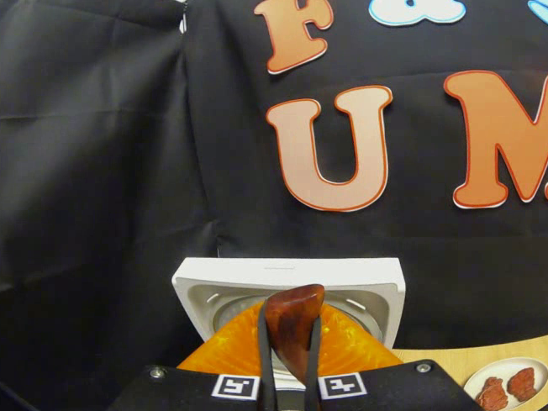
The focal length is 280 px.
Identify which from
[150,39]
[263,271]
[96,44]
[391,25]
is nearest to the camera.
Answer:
[263,271]

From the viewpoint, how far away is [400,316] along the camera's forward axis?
197 millimetres

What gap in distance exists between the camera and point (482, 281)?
0.44m

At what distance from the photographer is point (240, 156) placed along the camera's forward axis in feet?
2.53

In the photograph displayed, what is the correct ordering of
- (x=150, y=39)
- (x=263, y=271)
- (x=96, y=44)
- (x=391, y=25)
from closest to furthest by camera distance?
(x=263, y=271), (x=391, y=25), (x=96, y=44), (x=150, y=39)

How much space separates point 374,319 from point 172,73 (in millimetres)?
901

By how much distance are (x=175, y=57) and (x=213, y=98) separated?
0.24 metres

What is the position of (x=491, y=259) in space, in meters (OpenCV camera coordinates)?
(0.457, 0.144, 0.420)

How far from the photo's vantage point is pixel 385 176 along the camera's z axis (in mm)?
524

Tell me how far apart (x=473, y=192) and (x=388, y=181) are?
0.19 meters

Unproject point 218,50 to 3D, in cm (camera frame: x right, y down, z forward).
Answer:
(-18.7, -56.4, 71.5)

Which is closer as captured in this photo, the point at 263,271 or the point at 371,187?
the point at 263,271

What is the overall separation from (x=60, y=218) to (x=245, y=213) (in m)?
0.53

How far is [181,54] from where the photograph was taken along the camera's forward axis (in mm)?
751

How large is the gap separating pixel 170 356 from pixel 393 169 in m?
0.86

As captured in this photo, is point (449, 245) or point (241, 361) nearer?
point (241, 361)

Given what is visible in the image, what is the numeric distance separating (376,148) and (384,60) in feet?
0.74

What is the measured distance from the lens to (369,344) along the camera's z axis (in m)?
0.09

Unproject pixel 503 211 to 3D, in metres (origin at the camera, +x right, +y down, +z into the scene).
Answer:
(0.457, 0.027, 0.391)

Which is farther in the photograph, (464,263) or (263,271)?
(464,263)

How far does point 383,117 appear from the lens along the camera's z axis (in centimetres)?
49.3

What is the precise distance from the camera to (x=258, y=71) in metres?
0.66

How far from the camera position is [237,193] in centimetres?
80.2
